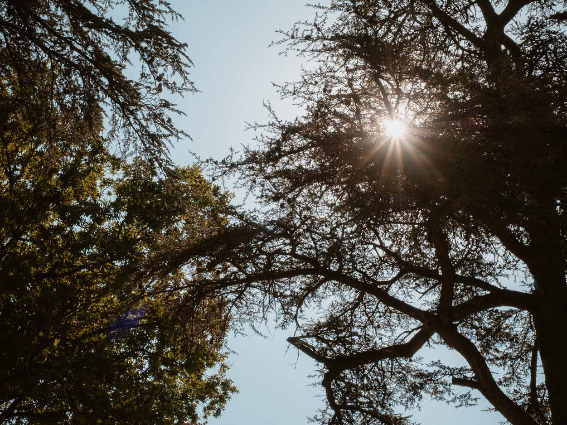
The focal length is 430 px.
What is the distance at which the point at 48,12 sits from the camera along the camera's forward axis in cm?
578

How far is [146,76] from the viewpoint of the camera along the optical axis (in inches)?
234

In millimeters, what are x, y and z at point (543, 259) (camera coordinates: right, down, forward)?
(4404, 794, 7221)

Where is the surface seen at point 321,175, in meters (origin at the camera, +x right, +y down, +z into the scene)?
(0.55, -0.54, 6.21)

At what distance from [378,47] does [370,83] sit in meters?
0.71

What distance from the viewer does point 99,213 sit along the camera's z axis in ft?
39.0

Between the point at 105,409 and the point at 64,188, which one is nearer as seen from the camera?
the point at 105,409

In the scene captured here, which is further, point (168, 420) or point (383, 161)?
point (168, 420)

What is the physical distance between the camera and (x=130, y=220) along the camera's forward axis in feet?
41.7

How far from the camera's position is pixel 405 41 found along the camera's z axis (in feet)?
24.9

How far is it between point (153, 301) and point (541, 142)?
348 inches

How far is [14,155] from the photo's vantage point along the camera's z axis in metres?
10.5

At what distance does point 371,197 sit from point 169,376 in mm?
9453

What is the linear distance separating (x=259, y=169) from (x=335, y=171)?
1.30m

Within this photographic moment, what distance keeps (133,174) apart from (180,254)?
1.56m

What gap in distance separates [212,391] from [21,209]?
7654 millimetres

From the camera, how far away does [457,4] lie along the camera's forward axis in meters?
9.77

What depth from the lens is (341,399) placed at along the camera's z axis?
27.3ft

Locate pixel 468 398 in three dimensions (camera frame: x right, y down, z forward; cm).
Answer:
(376, 378, 868)

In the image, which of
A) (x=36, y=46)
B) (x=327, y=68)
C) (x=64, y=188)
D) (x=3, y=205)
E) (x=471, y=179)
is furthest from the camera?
(x=64, y=188)

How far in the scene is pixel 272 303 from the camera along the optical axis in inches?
313

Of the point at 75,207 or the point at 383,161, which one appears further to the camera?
the point at 75,207

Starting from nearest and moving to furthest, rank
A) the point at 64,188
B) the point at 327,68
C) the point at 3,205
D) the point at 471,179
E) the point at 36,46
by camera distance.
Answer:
the point at 471,179, the point at 36,46, the point at 327,68, the point at 3,205, the point at 64,188
